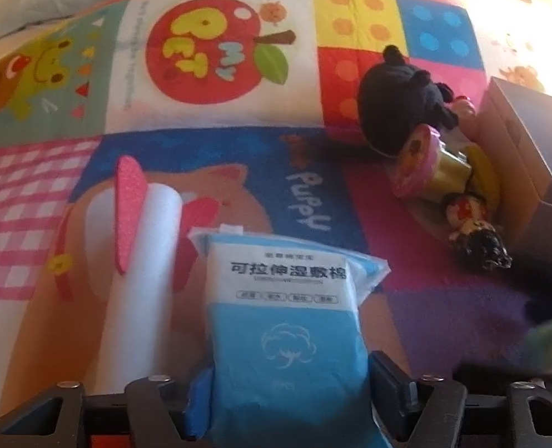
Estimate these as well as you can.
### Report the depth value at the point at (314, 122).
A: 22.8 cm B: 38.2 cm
B

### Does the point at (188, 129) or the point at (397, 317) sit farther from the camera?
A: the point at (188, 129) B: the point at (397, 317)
A

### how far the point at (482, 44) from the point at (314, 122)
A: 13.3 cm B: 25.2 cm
B

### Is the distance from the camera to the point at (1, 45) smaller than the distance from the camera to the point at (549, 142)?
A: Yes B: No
B

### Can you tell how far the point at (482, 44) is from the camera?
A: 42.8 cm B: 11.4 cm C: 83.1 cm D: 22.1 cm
A

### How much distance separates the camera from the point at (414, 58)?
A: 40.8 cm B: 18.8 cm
A

